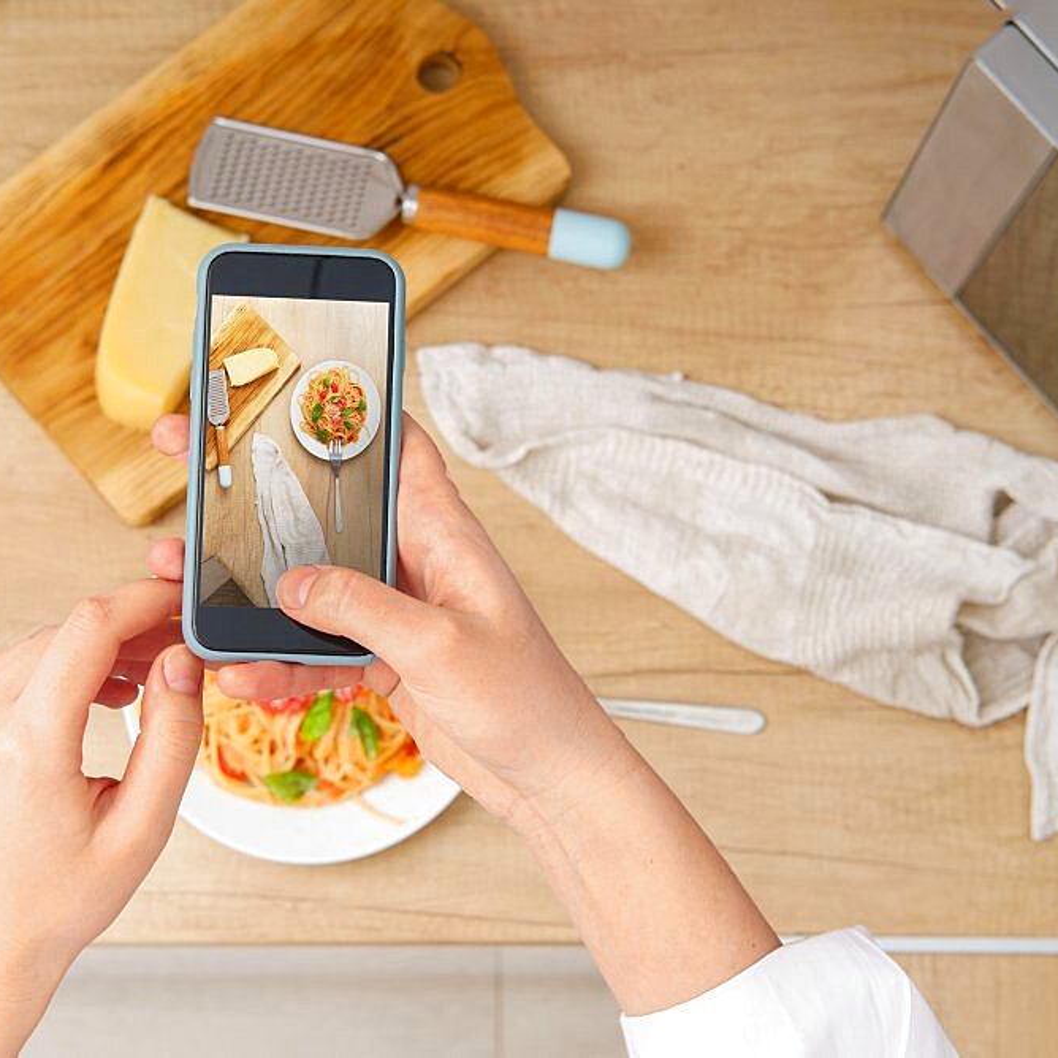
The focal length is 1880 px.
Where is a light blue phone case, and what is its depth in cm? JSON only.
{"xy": [201, 452], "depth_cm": 71.5}
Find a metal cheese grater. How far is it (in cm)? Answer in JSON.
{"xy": [376, 197], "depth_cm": 91.9}
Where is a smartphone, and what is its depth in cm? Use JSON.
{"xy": [290, 441], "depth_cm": 71.7}
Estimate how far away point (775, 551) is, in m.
0.920
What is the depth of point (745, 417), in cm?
94.4
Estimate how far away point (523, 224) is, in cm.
92.2
